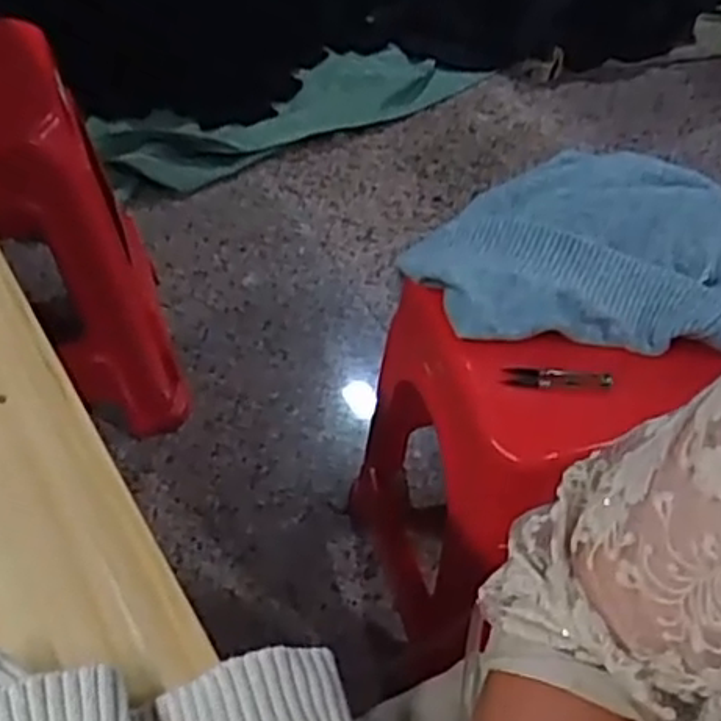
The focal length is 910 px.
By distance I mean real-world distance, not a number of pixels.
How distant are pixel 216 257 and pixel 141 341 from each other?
38.9 centimetres

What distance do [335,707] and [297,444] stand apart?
3.305 ft

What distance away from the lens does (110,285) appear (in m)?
1.285

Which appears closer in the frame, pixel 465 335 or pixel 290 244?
pixel 465 335

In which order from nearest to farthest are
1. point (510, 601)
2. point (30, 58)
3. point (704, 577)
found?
point (704, 577) < point (510, 601) < point (30, 58)

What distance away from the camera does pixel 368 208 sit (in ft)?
5.891

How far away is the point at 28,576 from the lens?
0.469 meters

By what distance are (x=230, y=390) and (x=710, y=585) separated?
125.9 centimetres

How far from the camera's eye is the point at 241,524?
1313mm

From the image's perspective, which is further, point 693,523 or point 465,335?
point 465,335

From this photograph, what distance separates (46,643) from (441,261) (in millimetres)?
567

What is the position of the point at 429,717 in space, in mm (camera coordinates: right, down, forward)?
(41, 215, 536)

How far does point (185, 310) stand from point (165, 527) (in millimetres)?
453

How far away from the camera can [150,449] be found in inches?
55.31

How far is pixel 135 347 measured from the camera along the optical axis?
135.4 cm

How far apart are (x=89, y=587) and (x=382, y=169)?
4.962 feet

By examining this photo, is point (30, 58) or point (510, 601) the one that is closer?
point (510, 601)

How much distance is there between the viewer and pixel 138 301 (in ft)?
4.426

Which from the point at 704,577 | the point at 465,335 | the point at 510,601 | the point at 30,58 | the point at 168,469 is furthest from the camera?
the point at 168,469

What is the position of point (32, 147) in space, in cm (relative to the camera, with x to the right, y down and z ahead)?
(-38.7, -25.1, 111.2)

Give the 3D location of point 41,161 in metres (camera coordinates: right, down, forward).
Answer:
(-0.382, -0.238, 1.128)

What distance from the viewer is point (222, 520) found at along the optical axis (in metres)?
1.312

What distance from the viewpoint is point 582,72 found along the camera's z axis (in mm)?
2152
